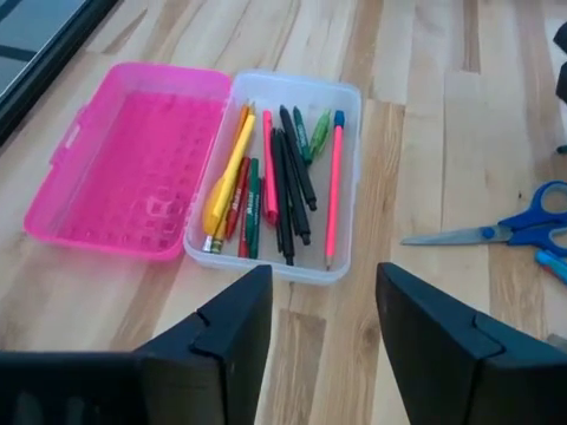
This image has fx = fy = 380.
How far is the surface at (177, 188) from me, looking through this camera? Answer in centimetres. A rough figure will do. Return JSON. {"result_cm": 37}
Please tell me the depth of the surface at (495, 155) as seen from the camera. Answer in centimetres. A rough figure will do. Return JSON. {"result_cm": 40}
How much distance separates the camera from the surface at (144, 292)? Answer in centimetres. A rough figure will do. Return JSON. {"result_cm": 32}
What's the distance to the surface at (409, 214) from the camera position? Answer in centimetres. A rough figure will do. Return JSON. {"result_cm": 36}
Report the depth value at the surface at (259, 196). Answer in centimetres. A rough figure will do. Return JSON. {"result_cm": 35}
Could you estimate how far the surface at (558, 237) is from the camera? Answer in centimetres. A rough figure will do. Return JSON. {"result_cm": 34}
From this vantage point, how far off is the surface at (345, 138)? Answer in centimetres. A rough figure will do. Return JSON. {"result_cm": 40}
